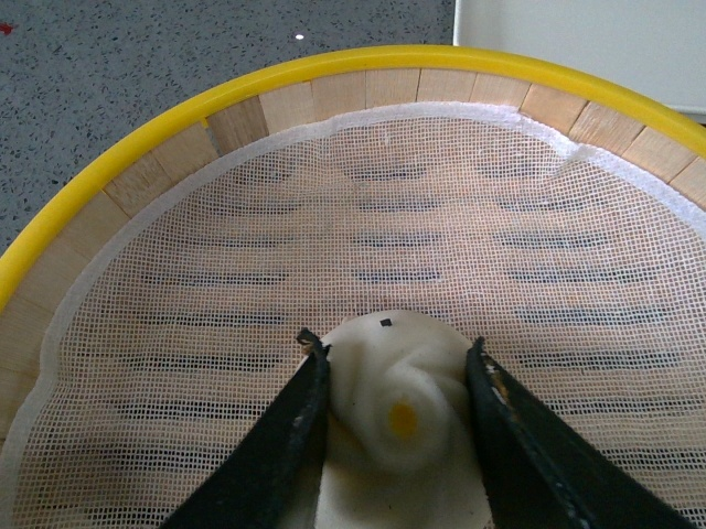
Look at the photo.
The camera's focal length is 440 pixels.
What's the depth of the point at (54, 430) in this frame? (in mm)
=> Depth: 111 mm.
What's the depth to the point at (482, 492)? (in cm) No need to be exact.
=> Estimated at 8 cm.
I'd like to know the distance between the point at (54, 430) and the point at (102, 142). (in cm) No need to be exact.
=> Around 14 cm, point to point.
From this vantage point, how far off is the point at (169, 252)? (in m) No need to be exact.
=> Its depth is about 0.14 m.
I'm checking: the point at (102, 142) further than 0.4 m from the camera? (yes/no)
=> No
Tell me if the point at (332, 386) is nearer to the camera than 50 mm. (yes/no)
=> No
